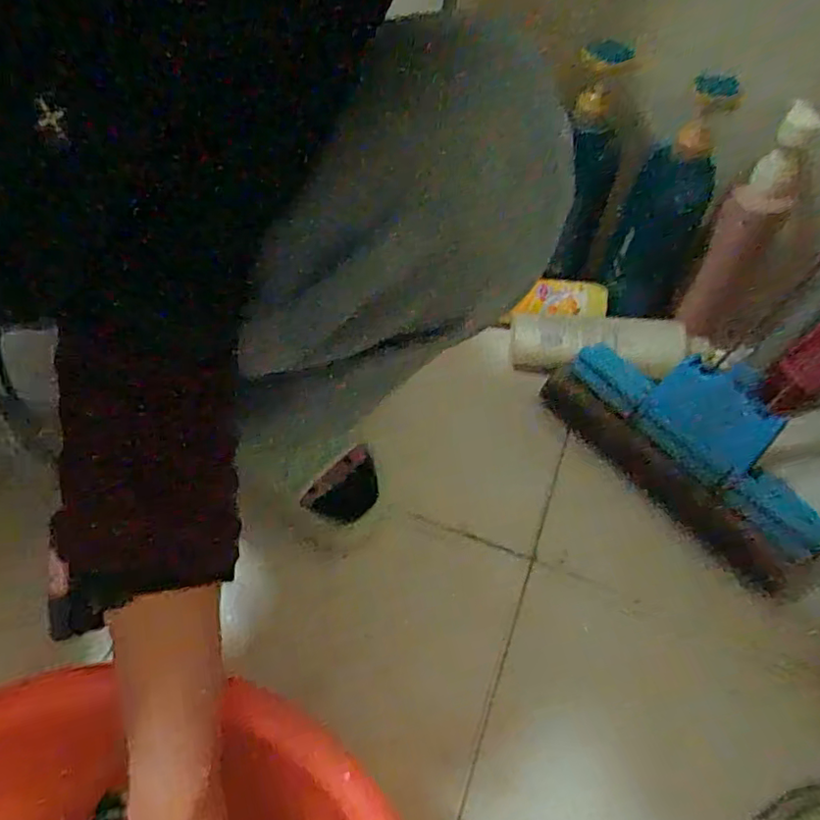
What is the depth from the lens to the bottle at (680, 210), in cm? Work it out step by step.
Edges: (711, 73), (628, 317)
Physical size across the view ~ 27.8 cm
Size in pixels = sqrt((711 - 628)**2 + (317 - 73)**2) = 258 px
Focal length ~ 590 px
Depth = focal length * physical size / size in pixels = 590 * 27.8 / 258 = 63.6 cm
